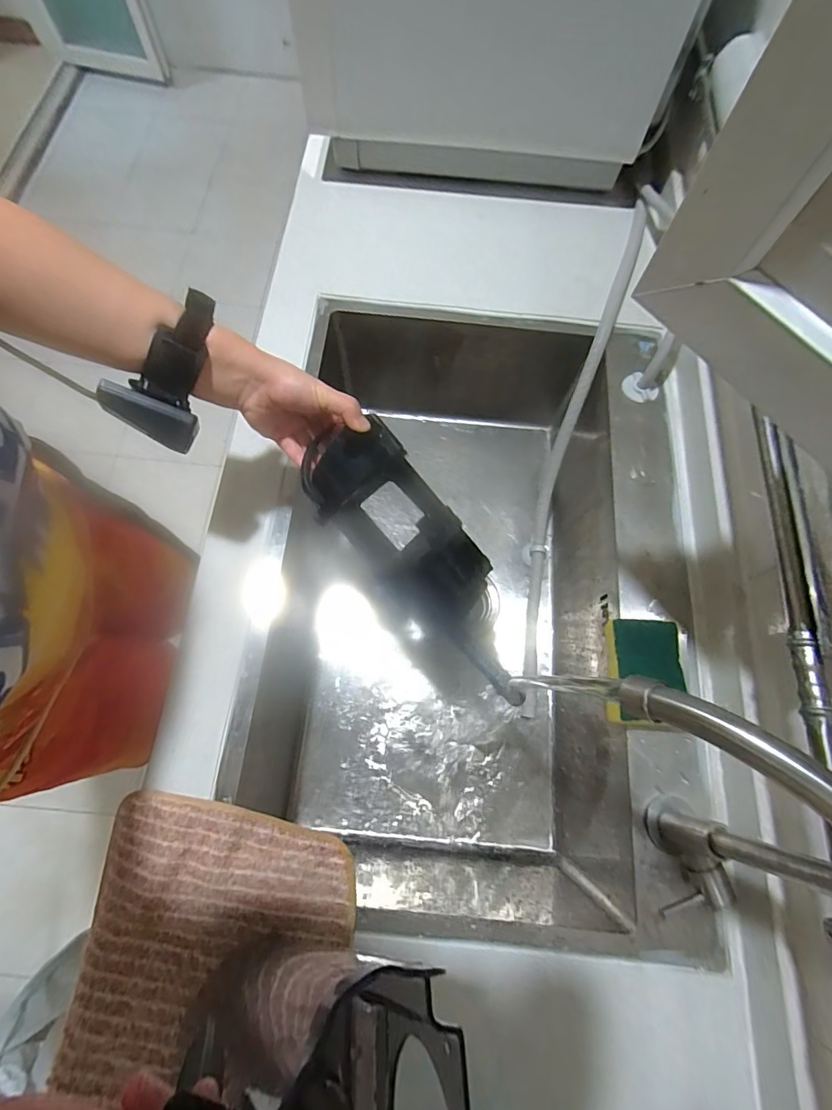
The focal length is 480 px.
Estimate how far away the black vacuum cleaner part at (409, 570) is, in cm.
48.1
